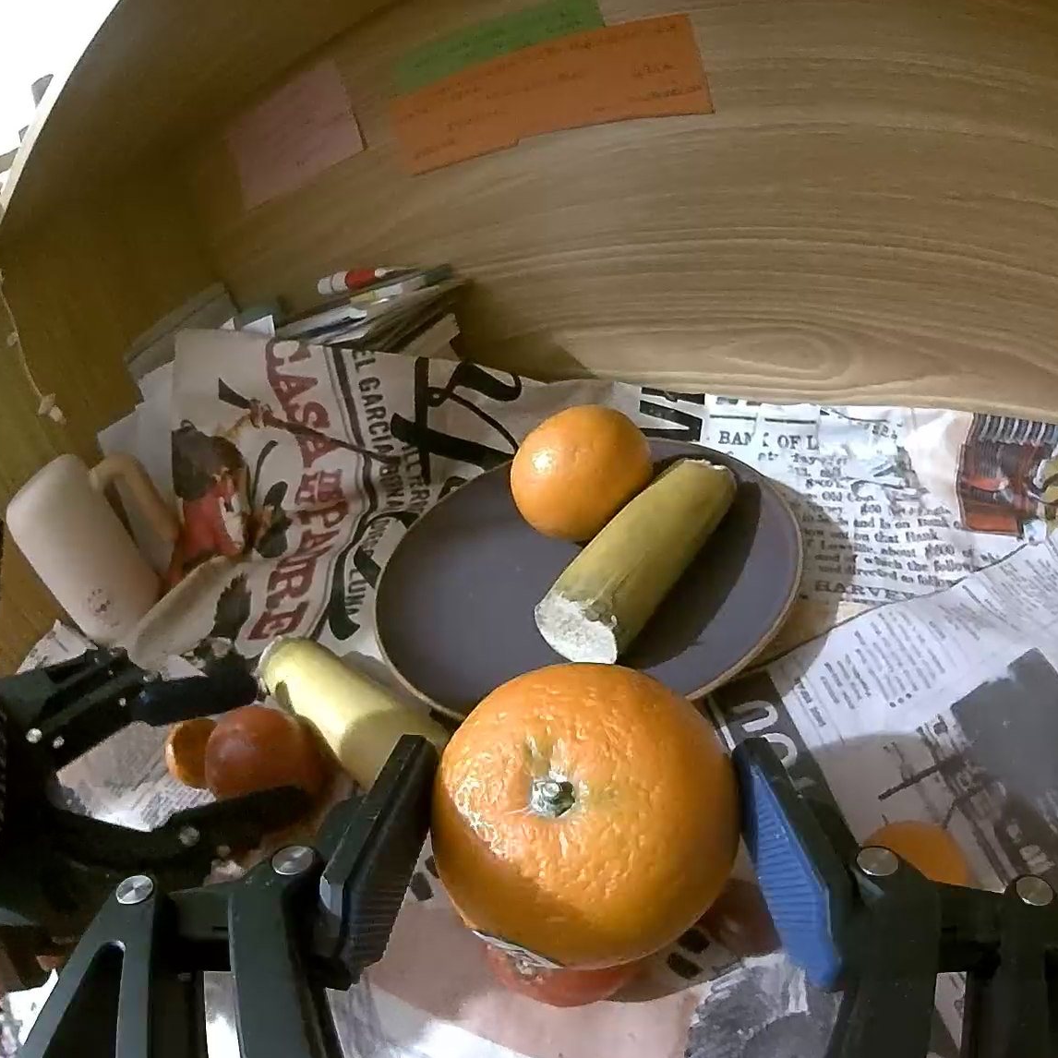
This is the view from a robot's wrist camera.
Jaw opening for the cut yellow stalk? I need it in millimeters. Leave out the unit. 36
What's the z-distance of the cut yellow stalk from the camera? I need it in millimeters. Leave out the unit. 217
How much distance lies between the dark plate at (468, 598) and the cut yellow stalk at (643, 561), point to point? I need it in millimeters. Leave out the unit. 93
